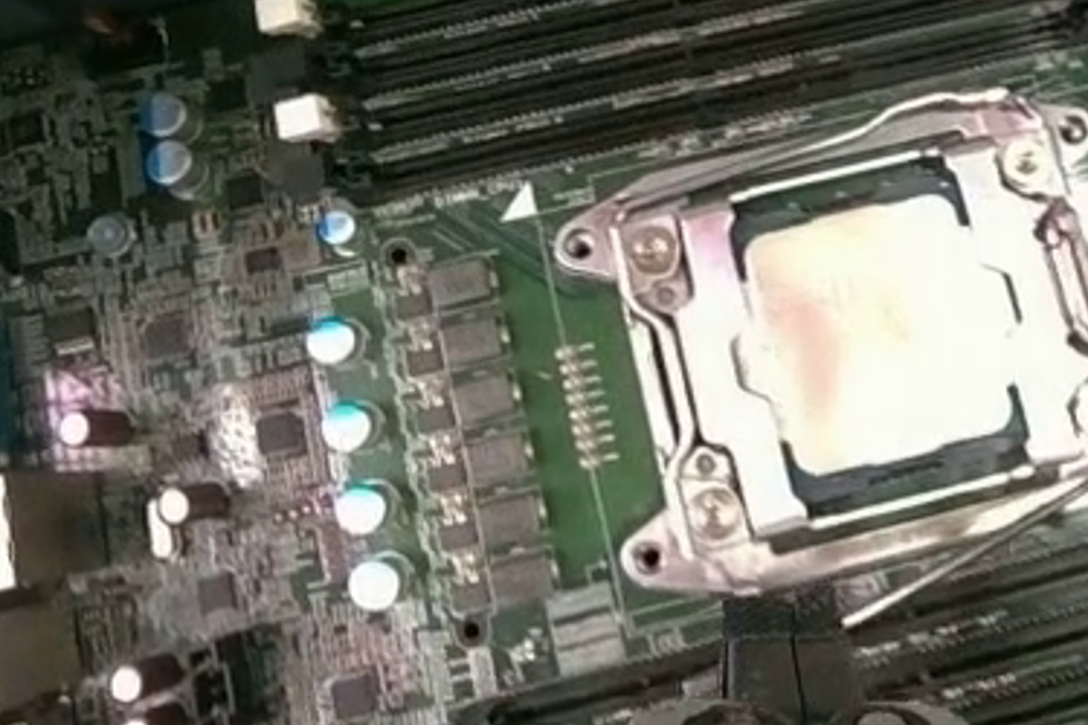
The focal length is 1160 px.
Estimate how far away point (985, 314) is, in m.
0.201
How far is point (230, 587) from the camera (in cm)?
19.5
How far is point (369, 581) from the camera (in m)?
0.189
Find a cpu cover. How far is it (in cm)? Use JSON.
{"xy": [668, 361], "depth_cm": 20.1}
